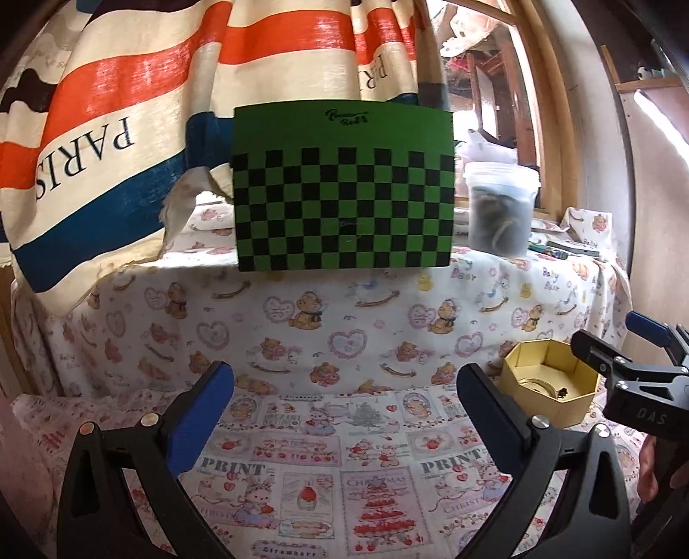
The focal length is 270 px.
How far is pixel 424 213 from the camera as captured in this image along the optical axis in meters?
0.19

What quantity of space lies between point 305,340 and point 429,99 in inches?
10.80

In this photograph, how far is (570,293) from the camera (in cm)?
24.5

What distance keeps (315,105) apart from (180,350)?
0.856 ft

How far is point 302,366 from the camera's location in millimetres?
250

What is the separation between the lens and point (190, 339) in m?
0.23

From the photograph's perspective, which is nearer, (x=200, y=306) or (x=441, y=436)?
(x=441, y=436)

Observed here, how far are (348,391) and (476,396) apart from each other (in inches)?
7.77

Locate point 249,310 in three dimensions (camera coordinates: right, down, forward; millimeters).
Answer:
(-84, 21, 228)

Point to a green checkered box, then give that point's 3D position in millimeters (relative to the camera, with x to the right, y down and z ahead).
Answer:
(344,193), at (1, -68, 183)

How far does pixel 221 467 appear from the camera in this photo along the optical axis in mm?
156

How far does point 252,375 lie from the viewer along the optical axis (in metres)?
0.25

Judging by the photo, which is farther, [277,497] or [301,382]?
[301,382]

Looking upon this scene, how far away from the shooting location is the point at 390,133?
0.17 m

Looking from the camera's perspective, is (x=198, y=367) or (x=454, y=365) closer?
(x=198, y=367)

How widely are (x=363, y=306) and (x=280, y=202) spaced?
0.380ft

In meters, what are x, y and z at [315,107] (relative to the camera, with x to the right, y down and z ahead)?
(-0.020, -0.131, 0.159)

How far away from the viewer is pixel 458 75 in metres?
0.81
